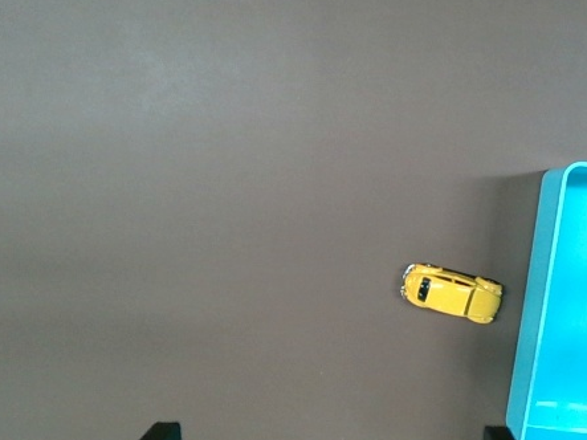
- Which border of the frame, left or right, lies furthest from the yellow beetle car?
- Left.
- Suppose the arm on whichever side of the frame is closer handles the yellow beetle car. Is that the left-side arm?
- No.
